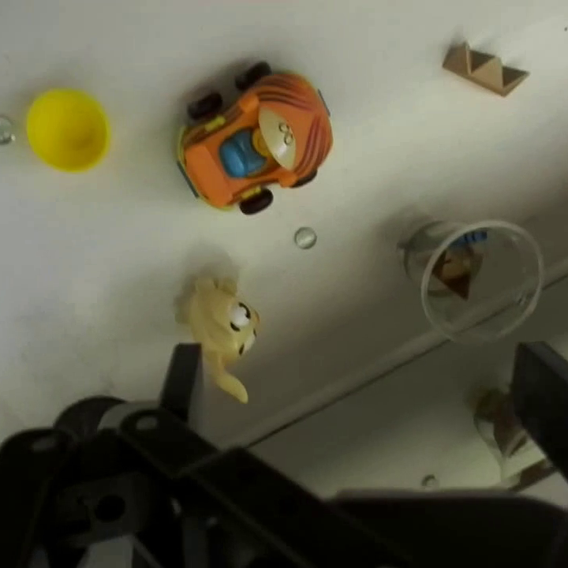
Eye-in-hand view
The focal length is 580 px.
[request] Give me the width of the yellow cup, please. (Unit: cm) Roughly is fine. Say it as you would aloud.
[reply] six centimetres
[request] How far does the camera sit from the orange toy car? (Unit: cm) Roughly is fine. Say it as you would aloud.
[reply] forty-two centimetres
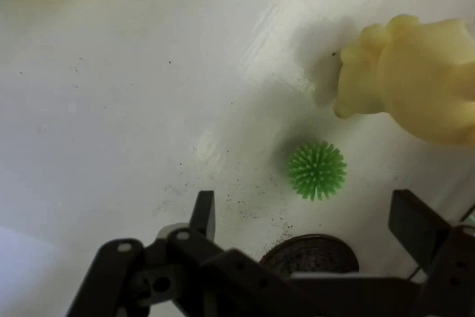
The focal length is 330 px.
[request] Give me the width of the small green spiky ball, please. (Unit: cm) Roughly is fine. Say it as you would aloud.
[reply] four centimetres
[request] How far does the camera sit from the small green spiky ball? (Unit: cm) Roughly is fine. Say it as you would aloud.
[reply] twenty-one centimetres
